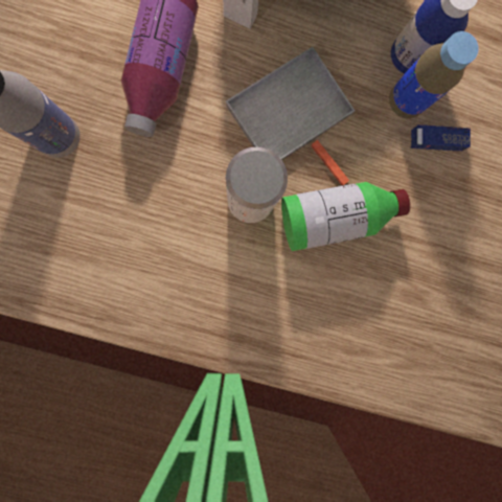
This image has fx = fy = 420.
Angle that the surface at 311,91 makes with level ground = 0°
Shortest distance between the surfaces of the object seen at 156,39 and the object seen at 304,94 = 0.051 m
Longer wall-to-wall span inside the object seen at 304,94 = 0.117 m
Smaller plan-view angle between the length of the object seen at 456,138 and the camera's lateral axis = 2°
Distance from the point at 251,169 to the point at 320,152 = 0.161 m
